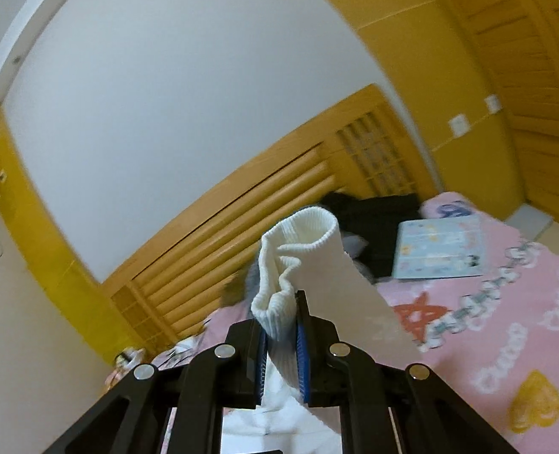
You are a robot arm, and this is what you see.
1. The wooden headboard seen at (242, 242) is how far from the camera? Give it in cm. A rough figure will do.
109 cm
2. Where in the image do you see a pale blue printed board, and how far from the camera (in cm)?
(440, 248), 66 cm
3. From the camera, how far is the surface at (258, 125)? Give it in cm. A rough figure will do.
99 cm
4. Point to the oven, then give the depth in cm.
not in view
